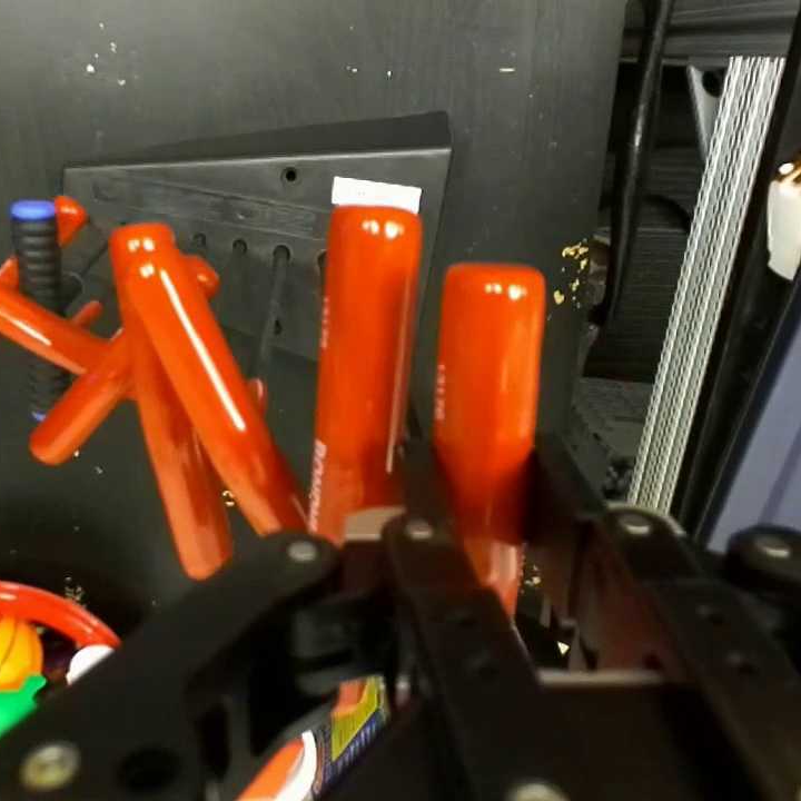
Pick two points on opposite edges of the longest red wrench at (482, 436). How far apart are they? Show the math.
Physical size ≈ 2.0 cm
Opposite edges: (433, 433), (534, 441)
Size in the image = √((534 - 433)² + (441 - 433)²) = 101 px
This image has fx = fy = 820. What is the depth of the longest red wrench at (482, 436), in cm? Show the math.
Distance = focal length × physical size / size in the image = 820 × 2.0 / 101 = 16.2 cm
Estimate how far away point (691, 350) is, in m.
0.410
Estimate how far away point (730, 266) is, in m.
0.383
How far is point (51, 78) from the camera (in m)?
0.408
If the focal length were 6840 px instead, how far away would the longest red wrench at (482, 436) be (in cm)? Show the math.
Distance = focal length × physical size / size in the image = 6840 × 2.0 / 101 = 135.4 cm
